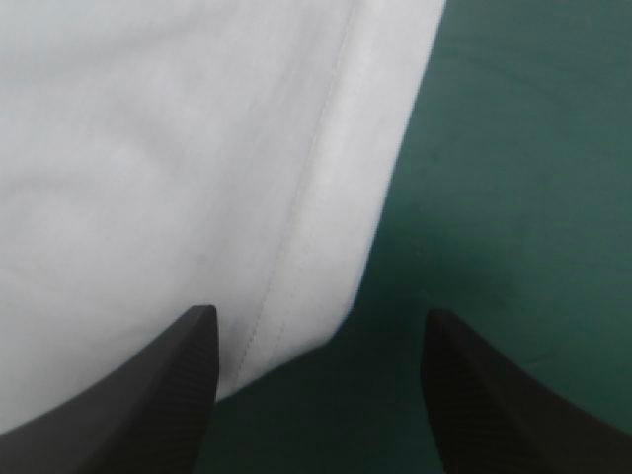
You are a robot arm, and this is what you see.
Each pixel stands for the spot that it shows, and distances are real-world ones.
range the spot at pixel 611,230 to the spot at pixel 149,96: 5.1 inches
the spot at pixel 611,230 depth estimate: 5.3 inches
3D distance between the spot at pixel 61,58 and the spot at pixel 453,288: 4.8 inches
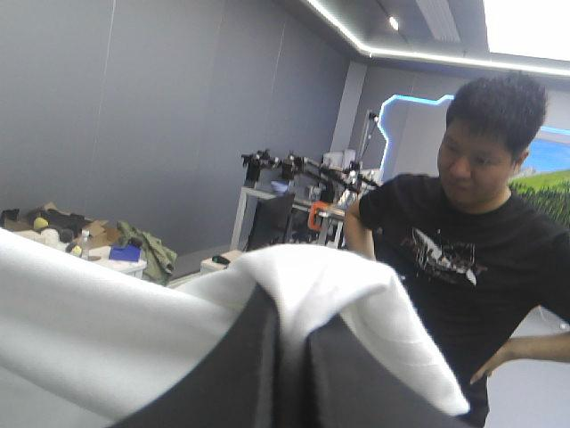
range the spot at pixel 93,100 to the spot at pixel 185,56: 33.0 inches
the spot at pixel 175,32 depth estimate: 122.8 inches
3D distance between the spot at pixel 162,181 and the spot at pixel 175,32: 42.7 inches
